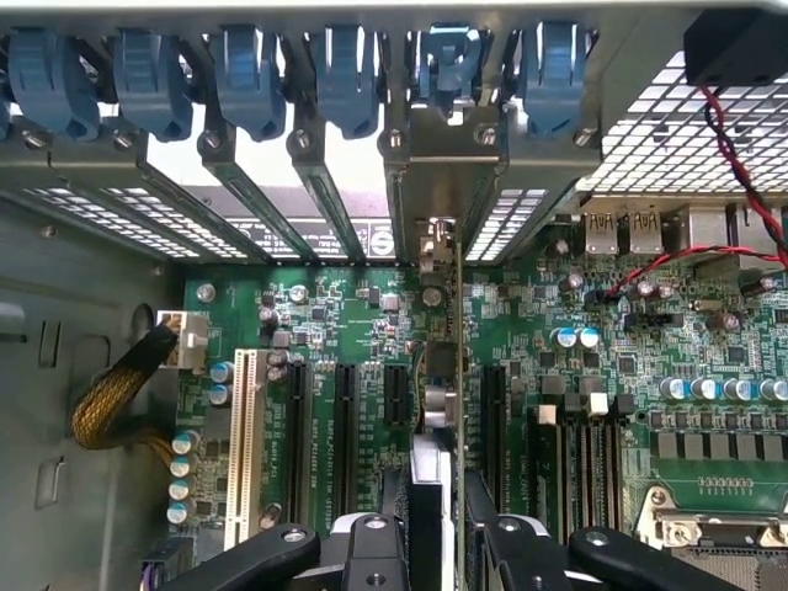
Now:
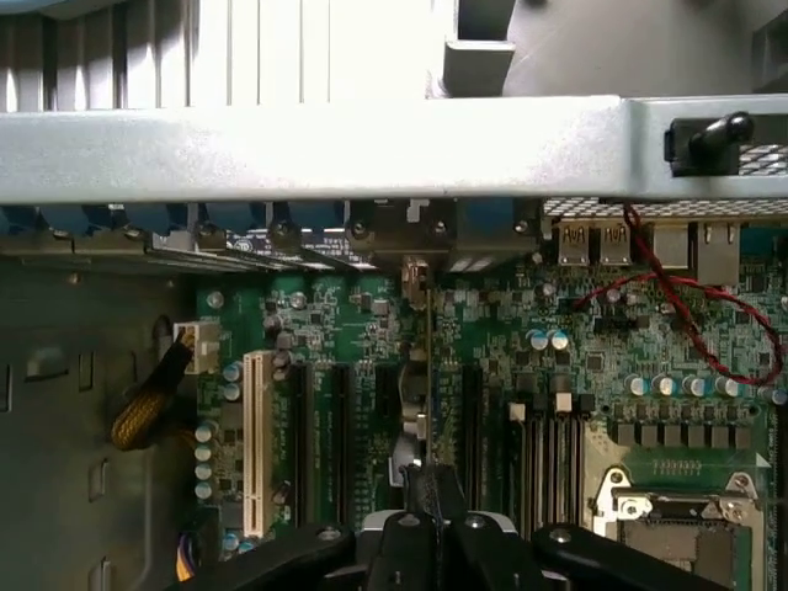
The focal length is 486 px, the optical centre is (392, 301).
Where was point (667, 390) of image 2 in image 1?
[710, 394]
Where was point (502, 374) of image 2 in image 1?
[525, 378]
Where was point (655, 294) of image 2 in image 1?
[688, 291]
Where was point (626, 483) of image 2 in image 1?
[670, 504]
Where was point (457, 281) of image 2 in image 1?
[474, 275]
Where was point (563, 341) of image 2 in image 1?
[592, 338]
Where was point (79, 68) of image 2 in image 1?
hidden
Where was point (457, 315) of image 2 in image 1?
[474, 312]
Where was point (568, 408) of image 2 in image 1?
[603, 410]
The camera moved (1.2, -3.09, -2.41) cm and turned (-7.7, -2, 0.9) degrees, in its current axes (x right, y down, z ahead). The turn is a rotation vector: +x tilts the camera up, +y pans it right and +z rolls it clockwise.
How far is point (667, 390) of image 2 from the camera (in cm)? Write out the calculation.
In image 1: (710, 394)
Lens distortion: small
Corrected for the turn = (710, 394) rotated by (7.7, 2, -0.9) degrees = (730, 324)
Parallax in y = 324 - 390 = -66 px
Pixels from centre = 324 - 301 = 23 px
Depth = (focal length × move down - pixels from centre × move ahead) / parallax = (486 × (-3.09) - 23 × (-2.41)) / (-66) = (-1501.74 - (-55.43)) / (-66) = -1446.31 / (-66) = 21.9 cm
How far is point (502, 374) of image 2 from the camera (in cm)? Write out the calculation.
In image 1: (525, 378)
Lens distortion: small
Corrected for the turn = (525, 378) rotated by (7.7, 2, -0.9) degrees = (542, 310)
Parallax in y = 310 - 374 = -64 px
Pixels from centre = 310 - 301 = 9 px
Depth = (focal length × move down - pixels from centre × move ahead) / parallax = (486 × (-3.09) - 9 × (-2.41)) / (-64) = (-1501.74 - (-21.69)) / (-64) = -1480.05 / (-64) = 23.1 cm
